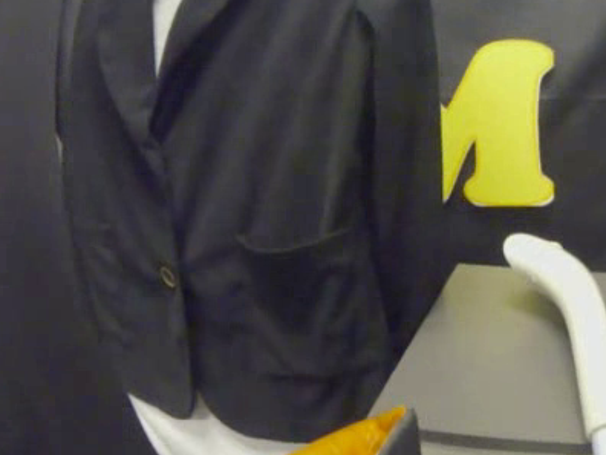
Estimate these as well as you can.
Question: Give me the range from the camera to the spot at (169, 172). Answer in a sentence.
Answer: The spot at (169, 172) sits 46.4 cm from the camera.

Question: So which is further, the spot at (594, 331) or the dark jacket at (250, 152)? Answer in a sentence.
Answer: Of the two, the spot at (594, 331) and the dark jacket at (250, 152), the farther is the dark jacket at (250, 152).

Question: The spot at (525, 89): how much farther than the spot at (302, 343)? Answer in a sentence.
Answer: From the camera, the spot at (525, 89) is more distant than the spot at (302, 343) by 29.9 cm.

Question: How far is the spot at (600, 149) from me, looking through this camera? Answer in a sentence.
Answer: From the viewpoint of this photo, the spot at (600, 149) is 71.3 cm away.

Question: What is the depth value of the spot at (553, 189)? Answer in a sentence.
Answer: Along the camera's viewing axis, the spot at (553, 189) is 78.0 cm out.

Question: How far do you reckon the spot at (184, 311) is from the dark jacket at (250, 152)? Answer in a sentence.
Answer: The distance separating the spot at (184, 311) and the dark jacket at (250, 152) is roughly 18.8 cm.

